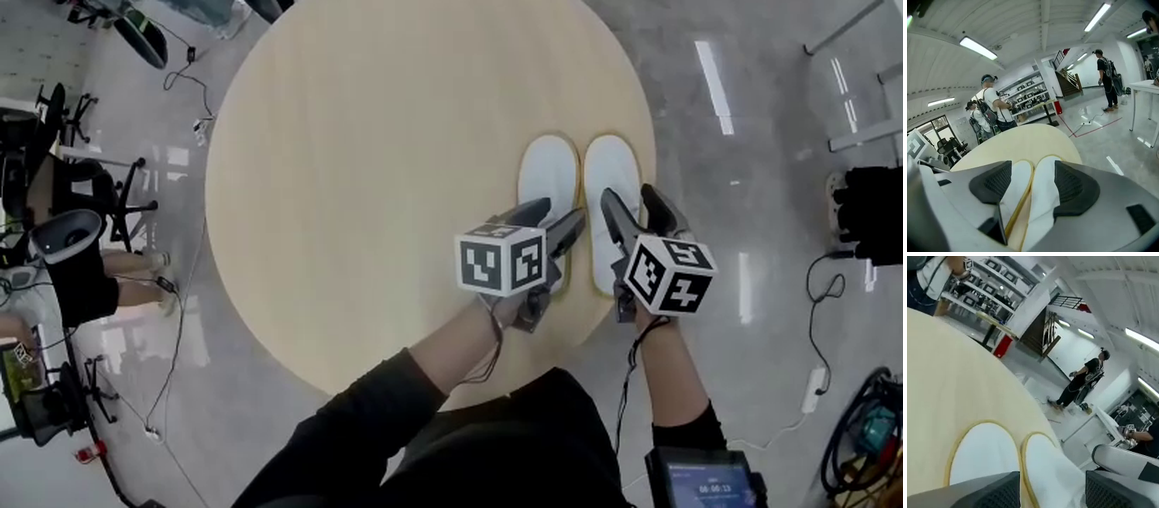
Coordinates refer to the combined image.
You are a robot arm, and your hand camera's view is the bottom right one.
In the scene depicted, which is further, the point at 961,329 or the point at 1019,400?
the point at 961,329

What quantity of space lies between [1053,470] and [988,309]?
3.274 m

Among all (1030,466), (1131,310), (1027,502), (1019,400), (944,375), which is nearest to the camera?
(1027,502)

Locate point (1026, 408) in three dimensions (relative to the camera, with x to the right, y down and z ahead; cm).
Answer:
(-2.0, 8.0, 37.1)

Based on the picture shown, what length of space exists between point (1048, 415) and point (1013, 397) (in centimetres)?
201.2

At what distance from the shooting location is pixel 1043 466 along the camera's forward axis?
214 millimetres

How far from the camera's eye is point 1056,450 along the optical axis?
28.1cm

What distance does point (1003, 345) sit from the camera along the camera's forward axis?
9.406ft

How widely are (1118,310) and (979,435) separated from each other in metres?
4.060

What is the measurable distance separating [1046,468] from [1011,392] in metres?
0.250

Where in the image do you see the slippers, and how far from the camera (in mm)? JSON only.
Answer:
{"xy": [1052, 478], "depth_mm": 197}

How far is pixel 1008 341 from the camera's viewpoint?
2.849 m

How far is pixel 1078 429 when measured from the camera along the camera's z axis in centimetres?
169.6

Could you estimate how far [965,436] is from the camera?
0.180 m

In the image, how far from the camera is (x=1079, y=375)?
2.382m

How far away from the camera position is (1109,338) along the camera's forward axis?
406.9 cm

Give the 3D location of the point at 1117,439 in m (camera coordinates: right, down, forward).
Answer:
(0.977, 0.639, 1.105)

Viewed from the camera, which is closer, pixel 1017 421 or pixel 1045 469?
pixel 1045 469
